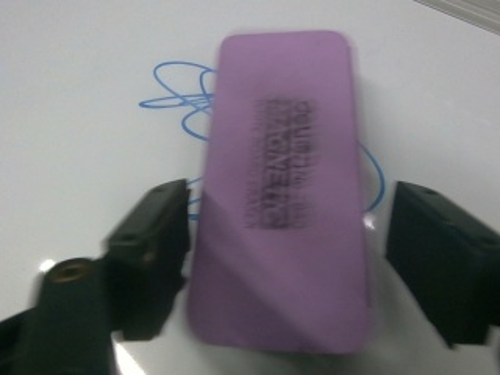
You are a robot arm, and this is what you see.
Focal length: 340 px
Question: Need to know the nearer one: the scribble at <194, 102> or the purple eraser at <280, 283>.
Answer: The purple eraser

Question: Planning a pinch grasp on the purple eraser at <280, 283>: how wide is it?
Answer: 4.2 centimeters

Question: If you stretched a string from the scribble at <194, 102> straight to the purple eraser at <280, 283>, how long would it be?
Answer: 10.3 centimeters

